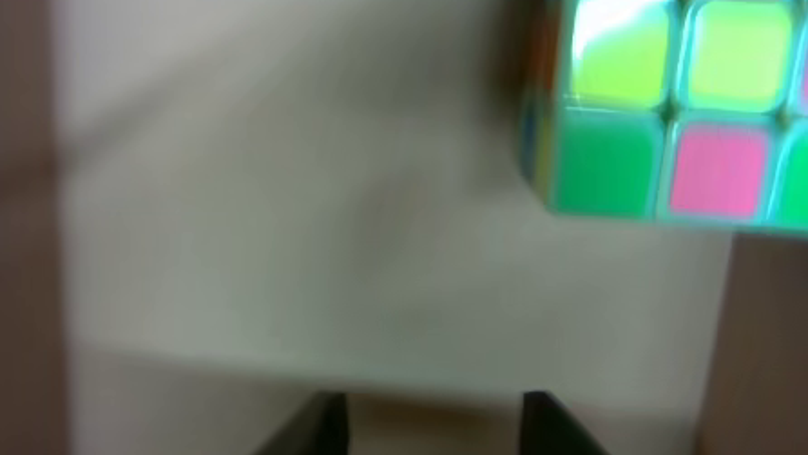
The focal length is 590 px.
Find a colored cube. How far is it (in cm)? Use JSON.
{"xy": [622, 28], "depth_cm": 9.5}
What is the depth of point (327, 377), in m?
0.172
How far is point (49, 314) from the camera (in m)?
0.166
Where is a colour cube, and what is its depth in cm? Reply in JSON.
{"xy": [731, 33], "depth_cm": 9.4}
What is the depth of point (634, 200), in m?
0.100
